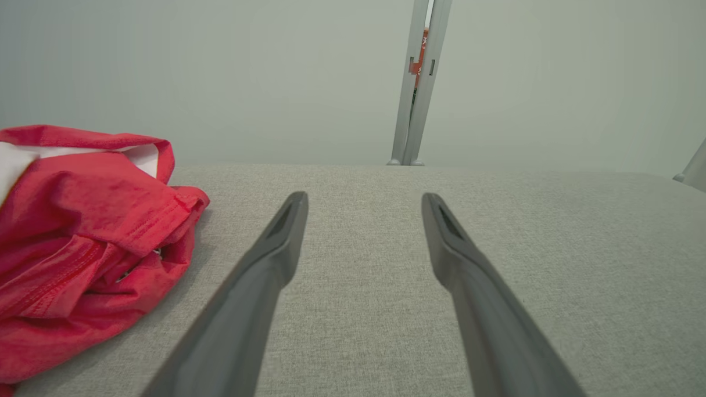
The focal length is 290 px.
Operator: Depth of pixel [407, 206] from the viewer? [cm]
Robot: 34.8
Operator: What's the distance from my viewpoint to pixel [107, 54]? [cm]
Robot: 57.2
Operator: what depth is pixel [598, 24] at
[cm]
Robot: 61.9
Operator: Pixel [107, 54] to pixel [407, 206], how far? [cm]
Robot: 70.6
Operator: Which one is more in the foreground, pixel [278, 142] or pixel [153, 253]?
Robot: pixel [153, 253]
